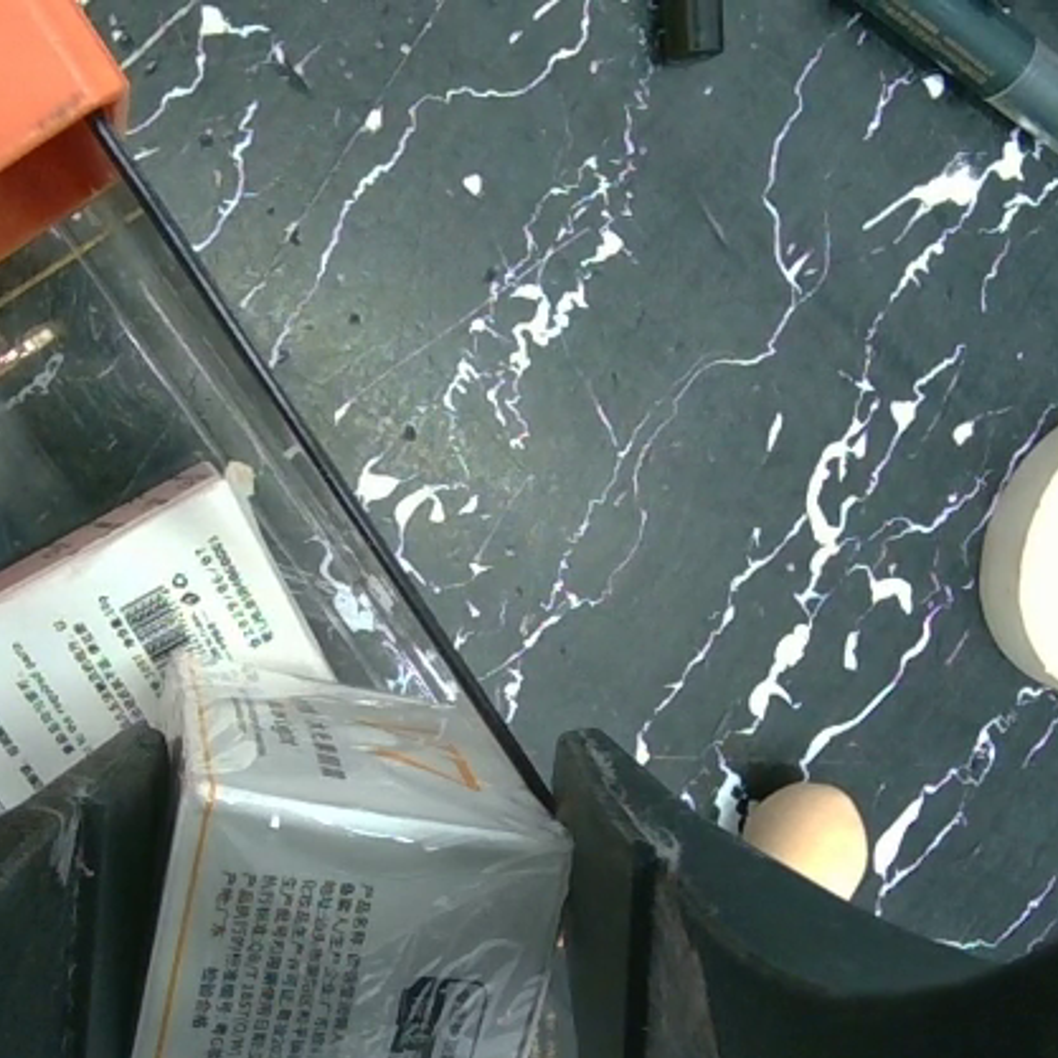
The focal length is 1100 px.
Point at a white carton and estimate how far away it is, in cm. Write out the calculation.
Position in the image: (366, 851)
Edge pixels: (155, 939), (543, 986)
Apparent size = sqrt((543 - 155)**2 + (986 - 939)**2) = 391 px
Real size ~ 4.4 cm
Depth = focal length * real size / apparent size = 1100 * 4.4 / 391 = 12.4 cm
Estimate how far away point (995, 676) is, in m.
0.328
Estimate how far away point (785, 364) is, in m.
0.287
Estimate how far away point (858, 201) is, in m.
0.281
